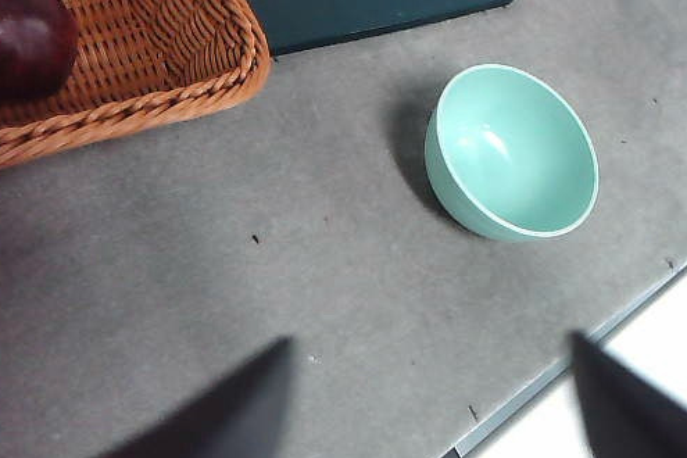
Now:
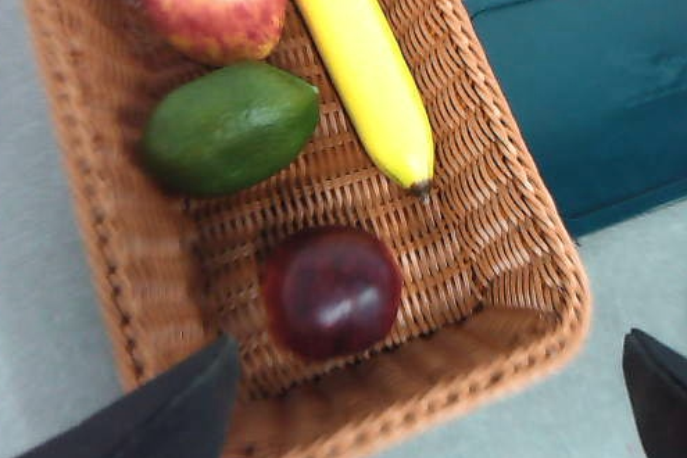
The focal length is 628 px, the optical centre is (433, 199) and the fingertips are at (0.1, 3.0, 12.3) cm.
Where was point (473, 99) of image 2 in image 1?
out of view
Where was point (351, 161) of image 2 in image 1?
out of view
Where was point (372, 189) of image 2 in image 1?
out of view
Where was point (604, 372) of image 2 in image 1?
[302, 160]
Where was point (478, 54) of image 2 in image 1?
out of view
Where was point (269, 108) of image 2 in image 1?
out of view
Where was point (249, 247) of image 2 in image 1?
out of view
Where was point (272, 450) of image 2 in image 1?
out of view
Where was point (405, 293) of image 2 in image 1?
[92, 77]
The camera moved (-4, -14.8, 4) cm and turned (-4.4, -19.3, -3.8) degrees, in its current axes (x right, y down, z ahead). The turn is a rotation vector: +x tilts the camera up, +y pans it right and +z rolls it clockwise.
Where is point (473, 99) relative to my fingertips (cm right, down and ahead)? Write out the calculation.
Match in image 1: out of view, so can't triangulate
Estimated depth ≈ 31.5 cm
Right of the camera = (x - centre x) × depth / focal length = (473 - 433) × 31.5 / 628 = 2.0 cm
Down from the camera = (y - centre y) × depth / focal length = (99 - 199) × 31.5 / 628 = -5.0 cm
Offset = (right, down, depth) - fingertips = (2.0, -5.0, 31.5) - (0.1, 3.0, 12.3) = (1.9, -8.0, 19.2) cm
Between the fingers? no
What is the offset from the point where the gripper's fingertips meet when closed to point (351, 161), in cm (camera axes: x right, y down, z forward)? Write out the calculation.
Match in image 1: out of view, so can't triangulate
Estimated depth ≈ 34.2 cm
Right of the camera = (x - centre x) × depth / focal length = (351 - 433) × 34.2 / 628 = -4.5 cm
Down from the camera = (y - centre y) × depth / focal length = (161 - 199) × 34.2 / 628 = -2.1 cm
Offset = (right, down, depth) - fingertips = (-4.5, -2.1, 34.2) - (0.1, 3.0, 12.3) = (-4.6, -5.1, 21.9) cm
Between the fingers? no
